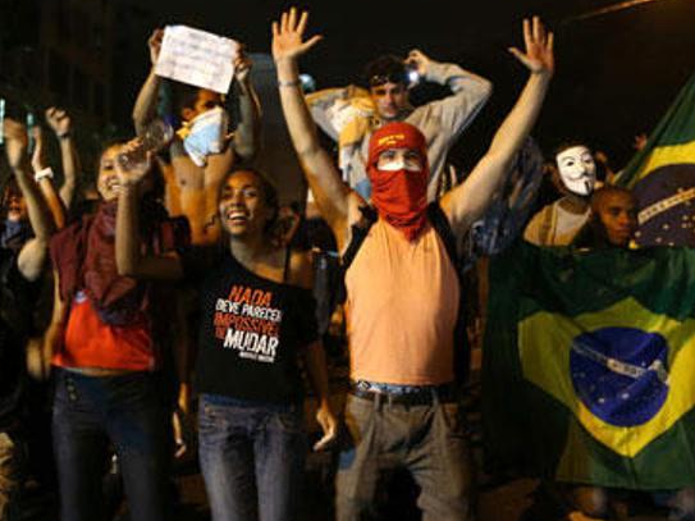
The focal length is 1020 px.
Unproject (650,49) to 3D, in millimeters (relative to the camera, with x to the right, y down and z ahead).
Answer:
(9205, -6434, 31536)

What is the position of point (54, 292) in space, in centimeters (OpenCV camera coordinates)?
(-157, 17, 535)

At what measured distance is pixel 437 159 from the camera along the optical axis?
611 centimetres

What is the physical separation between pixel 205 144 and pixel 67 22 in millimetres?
43625

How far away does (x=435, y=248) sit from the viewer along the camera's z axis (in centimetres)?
489

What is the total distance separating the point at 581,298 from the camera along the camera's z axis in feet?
19.4

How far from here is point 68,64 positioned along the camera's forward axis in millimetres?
46143

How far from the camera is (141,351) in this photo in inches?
188

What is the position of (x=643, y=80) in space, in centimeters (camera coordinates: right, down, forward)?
(900, -552, 3164)

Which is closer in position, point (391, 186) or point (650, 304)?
point (391, 186)

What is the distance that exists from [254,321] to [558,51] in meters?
31.8

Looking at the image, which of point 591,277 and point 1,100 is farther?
point 1,100

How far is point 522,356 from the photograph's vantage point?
5962 mm

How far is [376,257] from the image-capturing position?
4.86 m

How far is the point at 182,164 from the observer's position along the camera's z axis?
5.85 metres

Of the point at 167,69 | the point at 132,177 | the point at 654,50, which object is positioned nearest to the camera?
the point at 132,177

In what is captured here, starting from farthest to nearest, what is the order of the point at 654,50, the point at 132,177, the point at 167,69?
the point at 654,50 > the point at 167,69 > the point at 132,177

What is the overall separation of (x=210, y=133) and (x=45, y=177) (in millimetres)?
966

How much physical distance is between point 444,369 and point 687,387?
63.6 inches

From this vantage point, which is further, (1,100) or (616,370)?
(1,100)

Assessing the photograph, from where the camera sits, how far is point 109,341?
474 cm

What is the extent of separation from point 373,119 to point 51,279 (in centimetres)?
220

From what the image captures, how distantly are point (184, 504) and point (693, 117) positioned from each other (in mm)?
4004
